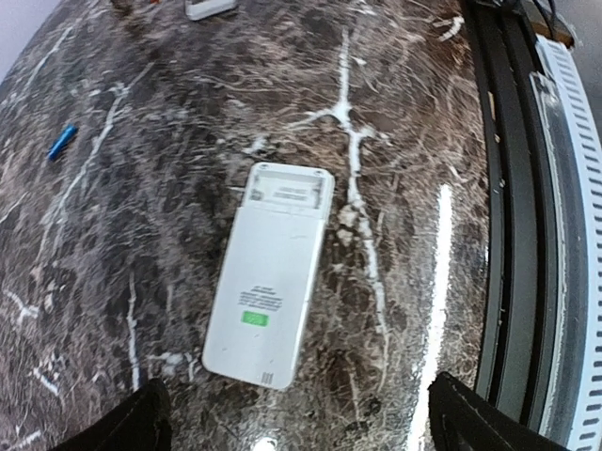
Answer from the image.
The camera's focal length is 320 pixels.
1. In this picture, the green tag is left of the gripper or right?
left
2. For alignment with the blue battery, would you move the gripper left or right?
left
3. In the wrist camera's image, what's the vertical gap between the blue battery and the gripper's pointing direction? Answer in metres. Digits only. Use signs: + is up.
0.067
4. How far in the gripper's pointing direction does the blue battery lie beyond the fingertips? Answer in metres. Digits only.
0.221
